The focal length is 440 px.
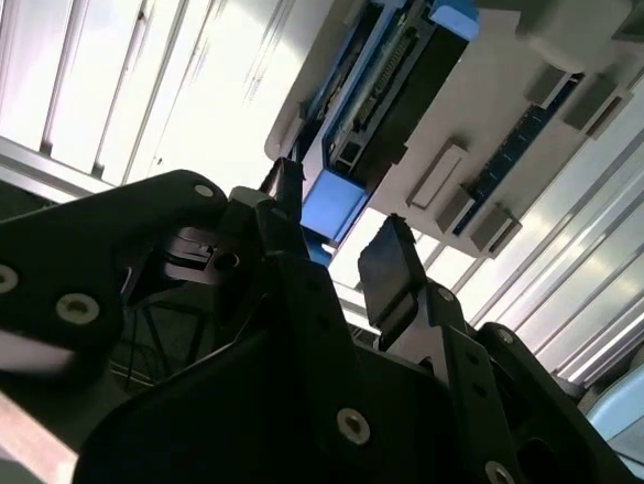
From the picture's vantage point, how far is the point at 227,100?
313mm

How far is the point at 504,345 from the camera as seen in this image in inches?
4.43

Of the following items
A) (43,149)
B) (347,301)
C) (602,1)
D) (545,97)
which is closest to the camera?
(602,1)

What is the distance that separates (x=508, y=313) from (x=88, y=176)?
38.9 cm

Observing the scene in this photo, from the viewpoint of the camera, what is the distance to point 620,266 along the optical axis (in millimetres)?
397

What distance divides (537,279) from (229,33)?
0.331 meters

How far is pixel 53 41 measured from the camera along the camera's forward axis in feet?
0.946

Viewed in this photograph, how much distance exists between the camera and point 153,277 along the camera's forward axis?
98 millimetres

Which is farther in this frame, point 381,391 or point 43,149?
point 43,149

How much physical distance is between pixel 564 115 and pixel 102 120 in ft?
1.107

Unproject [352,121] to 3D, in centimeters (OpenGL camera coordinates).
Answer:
(1.2, 4.7, -17.0)

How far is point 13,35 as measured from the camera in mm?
286

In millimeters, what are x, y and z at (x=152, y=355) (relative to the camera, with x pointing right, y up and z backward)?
(-542, -363, -1380)

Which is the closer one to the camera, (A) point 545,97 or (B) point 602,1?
(B) point 602,1

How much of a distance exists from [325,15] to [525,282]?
11.28 inches

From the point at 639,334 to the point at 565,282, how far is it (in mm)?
113

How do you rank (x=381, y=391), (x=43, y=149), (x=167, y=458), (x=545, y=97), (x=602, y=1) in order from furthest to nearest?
(x=43, y=149) → (x=545, y=97) → (x=602, y=1) → (x=381, y=391) → (x=167, y=458)

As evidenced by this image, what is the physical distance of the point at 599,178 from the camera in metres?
0.353

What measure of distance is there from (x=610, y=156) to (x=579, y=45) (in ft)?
0.723

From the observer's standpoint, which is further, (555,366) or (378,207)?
(555,366)

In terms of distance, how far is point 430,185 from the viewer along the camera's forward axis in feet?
1.093

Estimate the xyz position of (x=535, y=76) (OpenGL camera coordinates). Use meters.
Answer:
(0.148, 0.115, -0.305)

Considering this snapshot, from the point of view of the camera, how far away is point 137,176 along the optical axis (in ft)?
1.115
